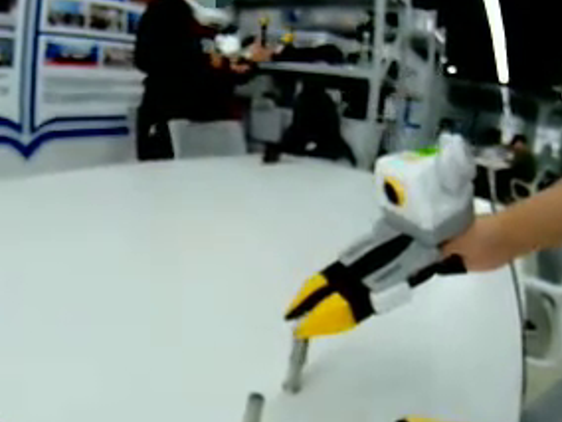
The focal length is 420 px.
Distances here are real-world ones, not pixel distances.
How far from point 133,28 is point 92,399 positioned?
2.66 m

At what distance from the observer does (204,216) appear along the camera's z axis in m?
0.84

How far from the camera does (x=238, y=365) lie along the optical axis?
1.260 ft

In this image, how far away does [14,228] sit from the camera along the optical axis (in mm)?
617

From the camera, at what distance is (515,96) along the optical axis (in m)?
4.06

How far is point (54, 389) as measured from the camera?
293mm

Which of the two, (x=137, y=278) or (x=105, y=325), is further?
(x=137, y=278)

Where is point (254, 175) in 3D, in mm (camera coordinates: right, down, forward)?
(-86, -117, 1374)

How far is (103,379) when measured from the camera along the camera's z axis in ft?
1.06

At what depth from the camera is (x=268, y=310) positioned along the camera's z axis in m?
0.50

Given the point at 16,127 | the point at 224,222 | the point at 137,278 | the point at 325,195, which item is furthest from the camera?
the point at 16,127

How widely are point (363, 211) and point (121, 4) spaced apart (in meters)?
2.16

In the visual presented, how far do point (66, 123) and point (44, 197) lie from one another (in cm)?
164.3

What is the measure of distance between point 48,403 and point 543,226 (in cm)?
44.9

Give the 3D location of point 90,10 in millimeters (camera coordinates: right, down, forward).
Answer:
(-1090, -1237, 2140)

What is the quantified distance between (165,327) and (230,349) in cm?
7.7

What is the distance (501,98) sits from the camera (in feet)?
13.55

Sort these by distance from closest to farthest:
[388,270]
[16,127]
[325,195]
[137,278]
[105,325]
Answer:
1. [388,270]
2. [105,325]
3. [137,278]
4. [325,195]
5. [16,127]

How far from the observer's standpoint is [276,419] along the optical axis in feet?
1.04

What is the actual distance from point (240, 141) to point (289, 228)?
39.65 inches

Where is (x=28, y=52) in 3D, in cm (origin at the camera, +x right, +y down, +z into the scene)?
(-133.5, -90.4, 188.1)

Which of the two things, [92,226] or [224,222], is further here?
[224,222]

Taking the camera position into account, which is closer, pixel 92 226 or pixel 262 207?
pixel 92 226
